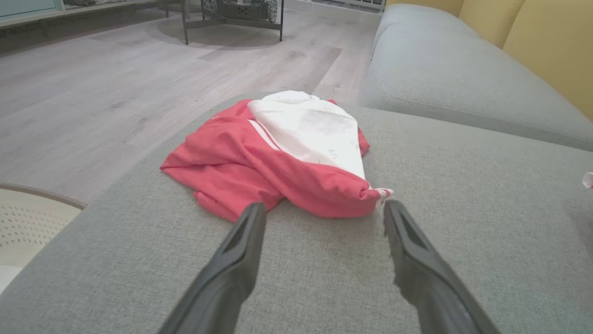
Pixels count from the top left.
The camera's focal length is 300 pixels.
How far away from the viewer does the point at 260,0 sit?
285 cm
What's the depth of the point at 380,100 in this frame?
68 cm
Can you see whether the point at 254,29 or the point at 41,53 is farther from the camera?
The point at 254,29
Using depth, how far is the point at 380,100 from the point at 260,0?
262 cm
